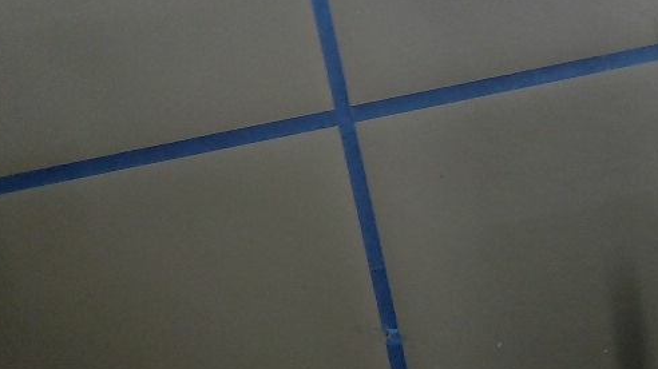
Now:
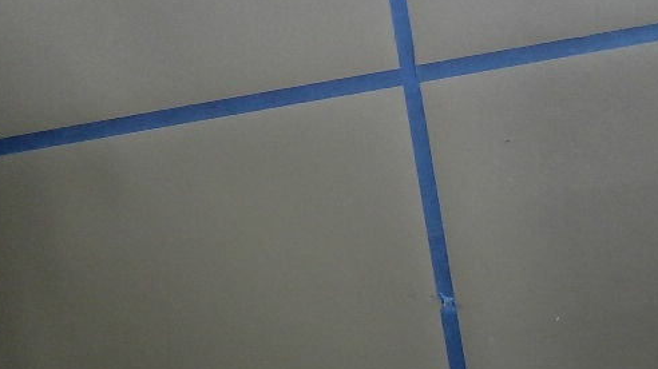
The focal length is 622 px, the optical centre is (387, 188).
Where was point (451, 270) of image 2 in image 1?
[393, 304]
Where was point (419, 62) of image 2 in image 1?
[352, 103]
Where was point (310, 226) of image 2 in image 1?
[253, 267]
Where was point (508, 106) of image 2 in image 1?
[441, 142]
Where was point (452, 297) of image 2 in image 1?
[396, 329]
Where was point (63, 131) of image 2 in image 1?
[2, 183]
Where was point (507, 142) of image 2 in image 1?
[442, 177]
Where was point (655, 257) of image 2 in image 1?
[588, 281]
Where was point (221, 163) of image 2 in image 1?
[162, 209]
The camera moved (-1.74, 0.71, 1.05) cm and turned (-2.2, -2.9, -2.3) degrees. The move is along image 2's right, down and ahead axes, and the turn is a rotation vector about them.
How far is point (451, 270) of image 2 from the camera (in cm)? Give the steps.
Same point in image 1: (393, 304)
Lens distortion: small
With the camera's turn undone = (393, 304) rotated by (2.2, 2.9, 2.3) degrees = (420, 280)
Shift in x = 420 − 451 = -31 px
Pixels from centre = 420 − 387 = 33 px
Depth = (focal length × move right − pixels from centre × move ahead) / shift = (622 × (-1.74) − 33 × 1.05) / (-31) = (-1082.28 − 34.65) / (-31) = -1116.93 / (-31) = 36.0 cm
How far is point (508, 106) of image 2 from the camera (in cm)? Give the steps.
Same point in image 1: (441, 142)
Lens distortion: small
With the camera's turn undone = (441, 142) rotated by (2.2, 2.9, 2.3) degrees = (475, 120)
Shift in x = 475 − 508 = -33 px
Pixels from centre = 475 − 387 = 88 px
Depth = (focal length × move right − pixels from centre × move ahead) / shift = (622 × (-1.74) − 88 × 1.05) / (-33) = (-1082.28 − 92.4) / (-33) = -1174.68 / (-33) = 35.6 cm
